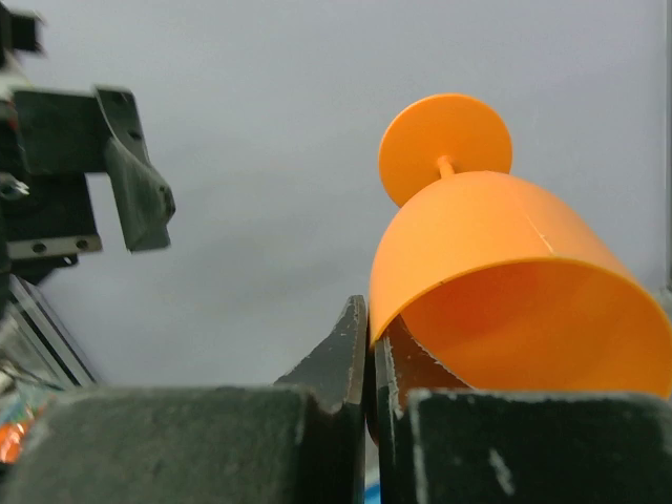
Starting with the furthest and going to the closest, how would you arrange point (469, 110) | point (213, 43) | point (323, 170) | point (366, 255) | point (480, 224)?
point (366, 255), point (323, 170), point (213, 43), point (469, 110), point (480, 224)

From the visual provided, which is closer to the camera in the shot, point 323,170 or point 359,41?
point 359,41

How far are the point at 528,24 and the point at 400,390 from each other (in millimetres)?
679

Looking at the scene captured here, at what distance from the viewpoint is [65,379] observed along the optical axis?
69.6 centimetres

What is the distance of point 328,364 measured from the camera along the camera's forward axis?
89 millimetres

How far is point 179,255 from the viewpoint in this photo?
0.675m

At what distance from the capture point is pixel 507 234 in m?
0.102

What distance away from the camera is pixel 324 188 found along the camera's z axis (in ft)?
2.171

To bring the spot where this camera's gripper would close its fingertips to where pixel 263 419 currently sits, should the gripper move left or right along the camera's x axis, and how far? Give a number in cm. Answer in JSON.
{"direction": "left", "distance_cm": 1.8}

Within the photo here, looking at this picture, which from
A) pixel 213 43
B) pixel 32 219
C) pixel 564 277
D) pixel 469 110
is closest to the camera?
pixel 564 277

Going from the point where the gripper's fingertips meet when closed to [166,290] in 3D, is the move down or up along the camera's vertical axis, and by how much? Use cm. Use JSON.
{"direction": "down", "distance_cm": 3.9}

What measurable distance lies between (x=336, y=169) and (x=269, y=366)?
0.350 metres

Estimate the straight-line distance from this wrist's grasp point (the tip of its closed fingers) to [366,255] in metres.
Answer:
0.566

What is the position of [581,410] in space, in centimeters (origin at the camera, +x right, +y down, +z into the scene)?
(1.8, 1.2, 3.2)

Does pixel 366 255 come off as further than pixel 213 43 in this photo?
Yes

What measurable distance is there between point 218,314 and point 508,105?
1.768 ft

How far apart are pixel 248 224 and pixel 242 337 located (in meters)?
0.193

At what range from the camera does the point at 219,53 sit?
576 mm

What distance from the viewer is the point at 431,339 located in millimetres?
165

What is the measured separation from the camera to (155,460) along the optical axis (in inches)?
1.29

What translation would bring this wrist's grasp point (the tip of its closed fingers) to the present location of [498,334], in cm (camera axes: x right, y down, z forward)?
(4.8, 1.3, 1.3)

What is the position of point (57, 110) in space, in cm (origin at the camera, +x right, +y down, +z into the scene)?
(-15.5, -7.9, 26.8)

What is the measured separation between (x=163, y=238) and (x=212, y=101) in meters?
0.394

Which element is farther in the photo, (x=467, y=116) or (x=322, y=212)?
(x=322, y=212)

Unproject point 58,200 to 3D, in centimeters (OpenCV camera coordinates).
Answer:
(-15.6, -2.9, 27.0)

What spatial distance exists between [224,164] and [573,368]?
563 millimetres

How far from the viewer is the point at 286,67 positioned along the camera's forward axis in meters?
0.592
